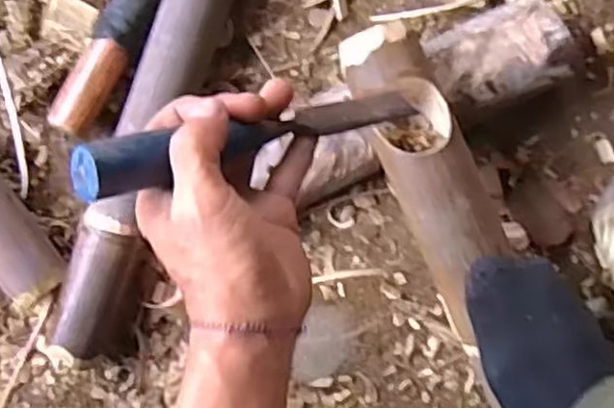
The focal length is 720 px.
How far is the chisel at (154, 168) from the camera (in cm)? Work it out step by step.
Edges: (69, 176), (417, 112)
Real span ≈ 18.6 cm
Apparent span = √((417 - 69)² + (176 - 112)²) = 354 px
Distance from the camera = focal length · real span / apparent span = 720 · 18.6 / 354 = 37.8 cm
